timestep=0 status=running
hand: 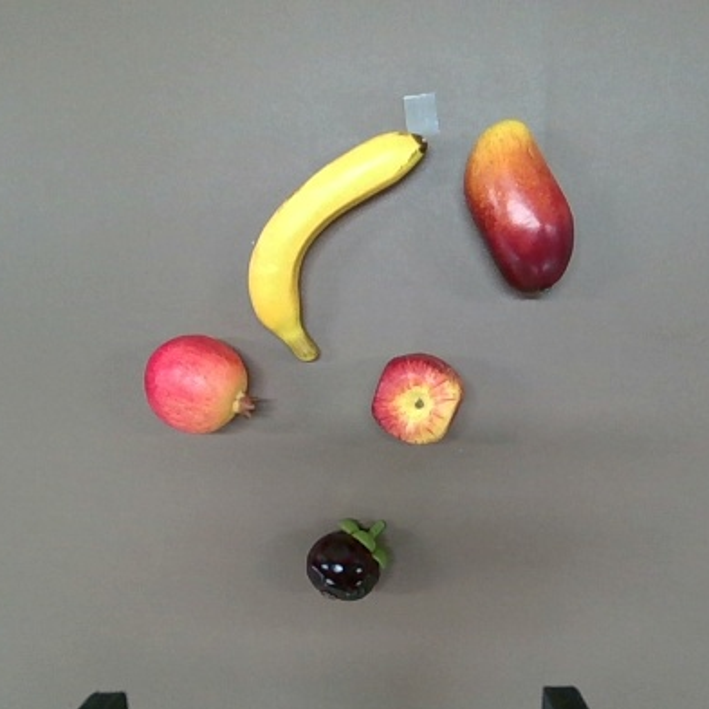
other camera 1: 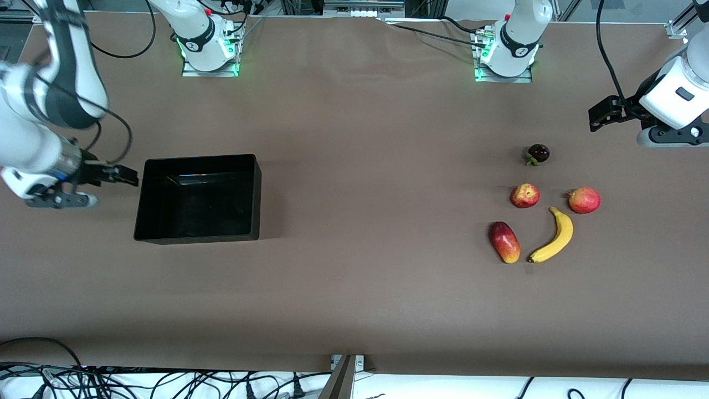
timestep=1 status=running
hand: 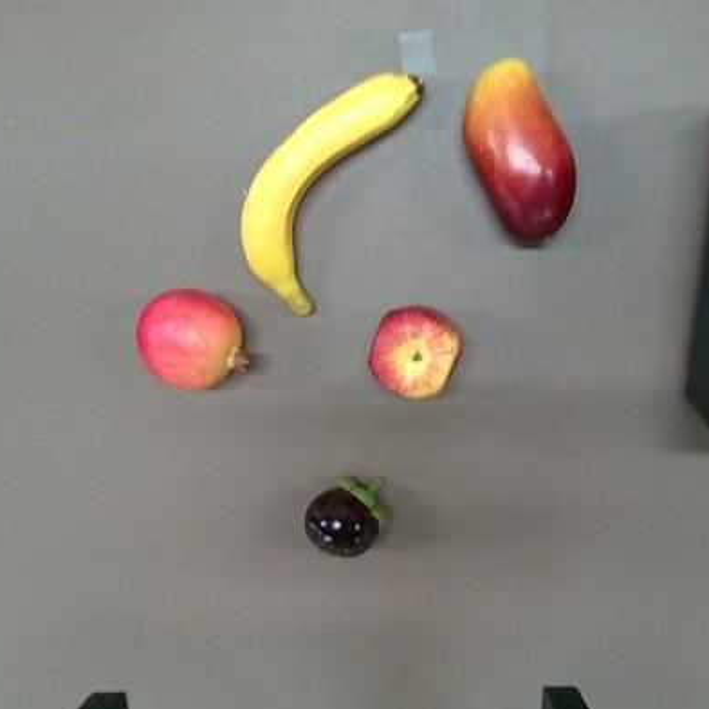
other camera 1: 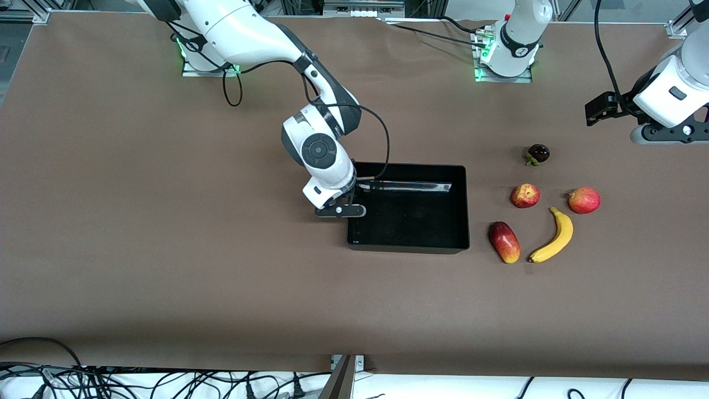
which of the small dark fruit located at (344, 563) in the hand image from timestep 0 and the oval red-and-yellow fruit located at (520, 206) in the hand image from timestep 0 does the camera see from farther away The small dark fruit
